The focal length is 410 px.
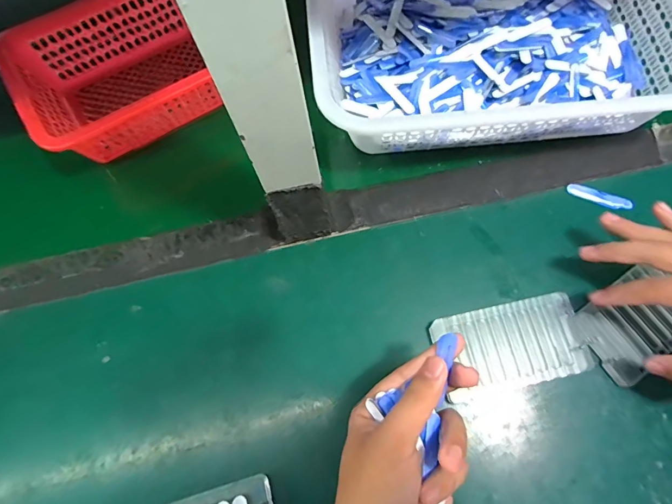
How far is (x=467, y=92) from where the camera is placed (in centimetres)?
38.8

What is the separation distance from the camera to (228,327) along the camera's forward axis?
35.9cm

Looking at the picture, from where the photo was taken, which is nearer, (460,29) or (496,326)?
(496,326)

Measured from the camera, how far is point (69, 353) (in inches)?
14.41

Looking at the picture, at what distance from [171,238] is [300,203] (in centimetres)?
14.9

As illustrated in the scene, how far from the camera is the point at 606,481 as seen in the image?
294 mm

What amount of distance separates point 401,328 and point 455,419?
109 mm

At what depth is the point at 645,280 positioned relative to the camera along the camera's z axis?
0.896 feet

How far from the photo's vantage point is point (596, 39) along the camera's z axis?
41.6cm

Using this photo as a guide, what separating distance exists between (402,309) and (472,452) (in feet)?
0.411

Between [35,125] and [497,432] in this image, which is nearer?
[497,432]

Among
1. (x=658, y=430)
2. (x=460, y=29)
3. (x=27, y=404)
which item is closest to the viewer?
(x=658, y=430)

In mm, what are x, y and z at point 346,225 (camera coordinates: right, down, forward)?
(12, -25, 380)

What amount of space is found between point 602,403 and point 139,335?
392mm

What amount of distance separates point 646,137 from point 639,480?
326mm

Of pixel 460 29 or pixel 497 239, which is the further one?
pixel 460 29

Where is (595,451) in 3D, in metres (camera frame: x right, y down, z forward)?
(0.206, 0.158, 0.301)

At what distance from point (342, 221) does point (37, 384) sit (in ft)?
0.940

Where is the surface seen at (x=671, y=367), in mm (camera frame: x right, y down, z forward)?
(241, 84, 269)

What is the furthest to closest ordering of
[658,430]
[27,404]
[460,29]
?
[460,29] > [27,404] > [658,430]

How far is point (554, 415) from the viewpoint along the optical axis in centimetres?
31.1

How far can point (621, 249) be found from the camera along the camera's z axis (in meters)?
0.297

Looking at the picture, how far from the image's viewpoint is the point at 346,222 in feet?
1.250
